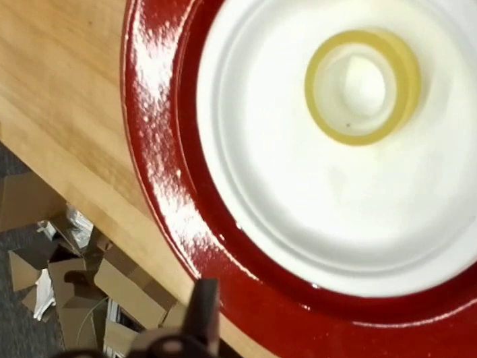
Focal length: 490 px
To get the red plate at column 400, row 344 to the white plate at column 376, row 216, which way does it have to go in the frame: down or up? Up.
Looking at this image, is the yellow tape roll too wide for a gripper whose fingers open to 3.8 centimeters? Yes.
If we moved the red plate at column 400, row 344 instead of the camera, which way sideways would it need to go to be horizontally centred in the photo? Left.
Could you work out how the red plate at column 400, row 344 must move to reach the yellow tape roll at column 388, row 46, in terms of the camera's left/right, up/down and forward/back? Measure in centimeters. 1.9 centimeters left, 13.6 centimeters up, 5.0 centimeters back.
